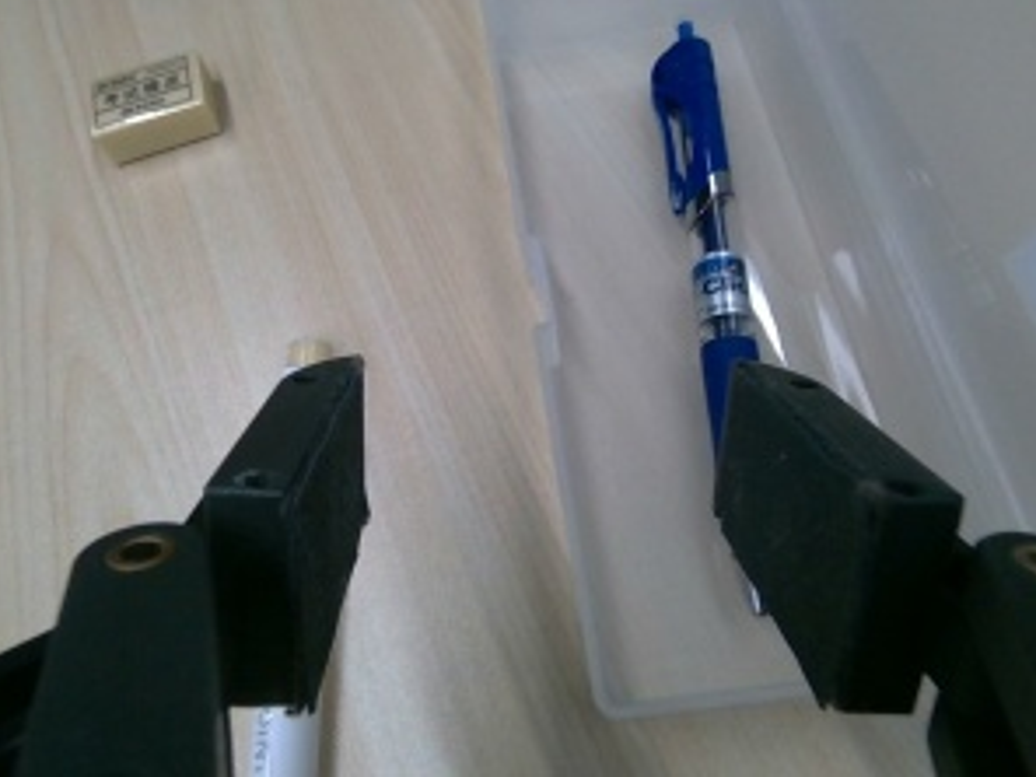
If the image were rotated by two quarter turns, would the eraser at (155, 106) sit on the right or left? Right.
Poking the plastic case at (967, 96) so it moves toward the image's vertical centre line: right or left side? Right.
